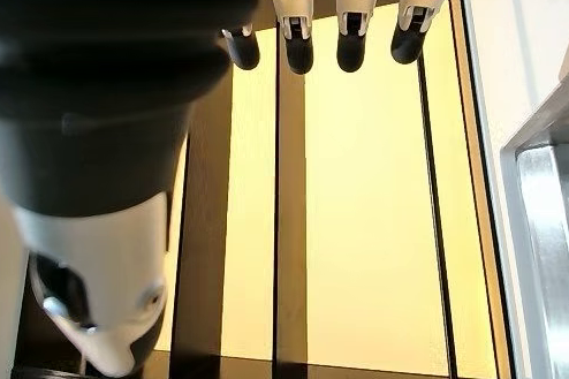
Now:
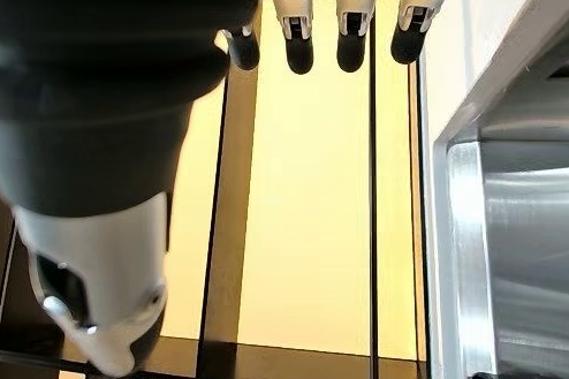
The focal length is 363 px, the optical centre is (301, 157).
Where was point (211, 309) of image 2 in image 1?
[281, 330]
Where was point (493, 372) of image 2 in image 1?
out of view
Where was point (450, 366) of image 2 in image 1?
out of view
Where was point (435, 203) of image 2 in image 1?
[509, 213]
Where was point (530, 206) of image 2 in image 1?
out of view
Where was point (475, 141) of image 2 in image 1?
[547, 145]
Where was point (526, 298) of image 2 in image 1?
out of view
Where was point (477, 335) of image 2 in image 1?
out of view
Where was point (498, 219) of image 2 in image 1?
out of view
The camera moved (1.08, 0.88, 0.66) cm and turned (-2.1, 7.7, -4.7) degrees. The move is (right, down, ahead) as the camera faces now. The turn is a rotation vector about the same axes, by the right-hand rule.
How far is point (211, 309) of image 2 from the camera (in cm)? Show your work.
In image 1: (281, 330)
Lens distortion: small
Without the rotation = (281, 330) rotated by (2.1, -7.7, 4.7) degrees = (218, 313)
Parallax in x = 218 - 211 = 7 px, too small to triangulate
Depth by eye: about 58.4 cm
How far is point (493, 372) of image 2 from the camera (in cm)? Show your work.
In image 1: out of view, so can't triangulate
Depth by eye: about 34.0 cm
